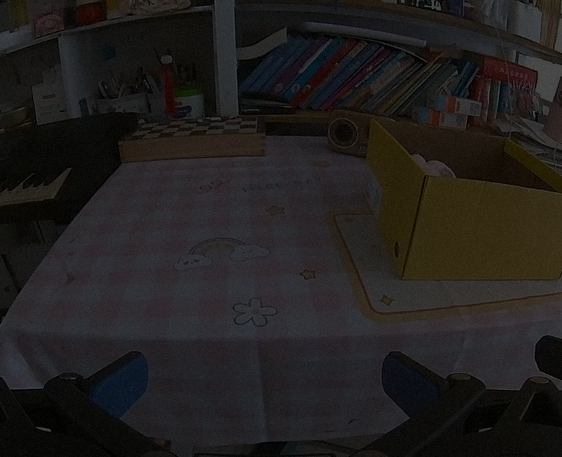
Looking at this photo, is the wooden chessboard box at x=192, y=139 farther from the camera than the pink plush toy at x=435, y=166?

yes

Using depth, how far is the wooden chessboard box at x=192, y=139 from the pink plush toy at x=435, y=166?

42.6 centimetres

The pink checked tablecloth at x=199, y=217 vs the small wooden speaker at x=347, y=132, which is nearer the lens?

the pink checked tablecloth

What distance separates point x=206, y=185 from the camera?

56.0 centimetres

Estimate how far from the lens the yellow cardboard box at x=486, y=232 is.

33.0 centimetres

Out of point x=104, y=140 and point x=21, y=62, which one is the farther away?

point x=21, y=62

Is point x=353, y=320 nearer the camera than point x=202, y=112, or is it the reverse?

point x=353, y=320

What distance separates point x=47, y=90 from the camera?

78.2 centimetres

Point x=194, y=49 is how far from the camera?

92.4 centimetres

